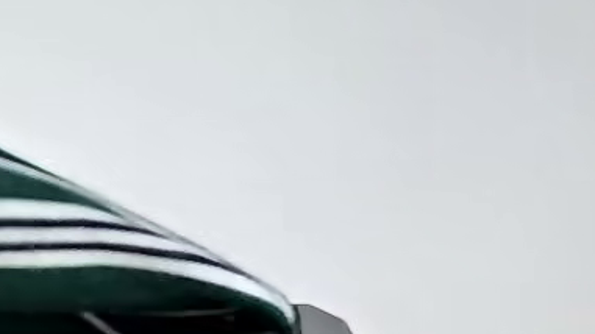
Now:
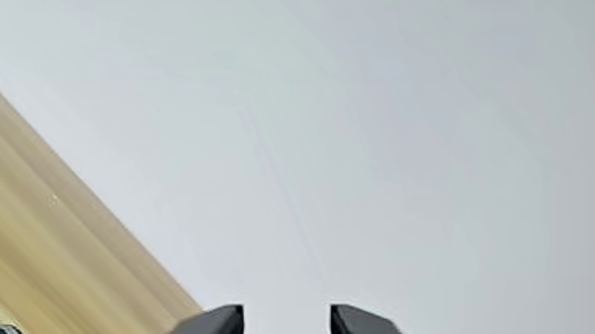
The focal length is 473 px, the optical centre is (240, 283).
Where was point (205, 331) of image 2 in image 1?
on the gripper
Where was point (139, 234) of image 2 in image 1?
out of view
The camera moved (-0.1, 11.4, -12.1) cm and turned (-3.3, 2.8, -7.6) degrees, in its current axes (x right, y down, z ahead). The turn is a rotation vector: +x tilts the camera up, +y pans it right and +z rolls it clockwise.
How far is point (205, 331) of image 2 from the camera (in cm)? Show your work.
Match in image 1: it moves with the camera, so can't triangulate
Depth by eye ≈ 7.8 cm
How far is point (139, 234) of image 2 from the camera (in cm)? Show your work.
Match in image 1: out of view, so can't triangulate
Depth by eye ≈ 67.7 cm
